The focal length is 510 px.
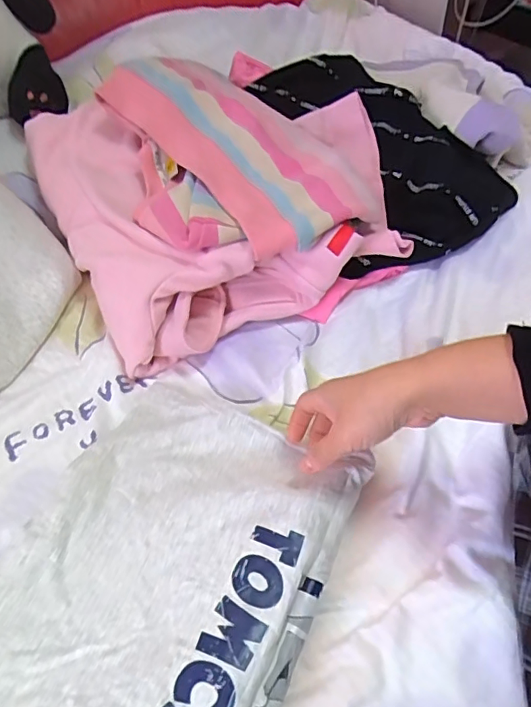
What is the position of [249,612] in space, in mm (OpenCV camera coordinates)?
(-11, 176, 348)

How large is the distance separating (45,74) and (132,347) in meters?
0.447

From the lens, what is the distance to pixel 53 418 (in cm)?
52.1

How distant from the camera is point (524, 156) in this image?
757 millimetres

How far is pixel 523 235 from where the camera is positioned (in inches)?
25.04

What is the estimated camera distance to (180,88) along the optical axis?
1.984ft

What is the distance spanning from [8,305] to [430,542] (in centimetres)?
51.2

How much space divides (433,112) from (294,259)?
14.19 inches

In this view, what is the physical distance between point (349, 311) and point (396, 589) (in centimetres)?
29.8

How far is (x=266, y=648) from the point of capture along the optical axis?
0.332m

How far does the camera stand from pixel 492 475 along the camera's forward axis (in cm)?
43.3

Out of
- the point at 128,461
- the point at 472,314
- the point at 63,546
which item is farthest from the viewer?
the point at 472,314

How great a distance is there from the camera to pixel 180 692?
0.319m

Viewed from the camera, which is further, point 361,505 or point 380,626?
point 361,505

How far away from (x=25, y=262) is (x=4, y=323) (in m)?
0.074

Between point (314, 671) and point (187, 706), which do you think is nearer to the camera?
point (187, 706)

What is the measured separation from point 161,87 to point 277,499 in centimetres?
48.7

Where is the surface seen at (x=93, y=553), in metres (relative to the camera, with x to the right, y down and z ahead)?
(-0.140, 0.163, 0.415)

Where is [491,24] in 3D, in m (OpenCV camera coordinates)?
(0.548, -0.801, 1.245)

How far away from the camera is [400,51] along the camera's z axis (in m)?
0.970

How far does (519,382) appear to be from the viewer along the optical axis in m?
0.306

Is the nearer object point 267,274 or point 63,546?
point 63,546

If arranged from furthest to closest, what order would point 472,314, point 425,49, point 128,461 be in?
point 425,49, point 472,314, point 128,461
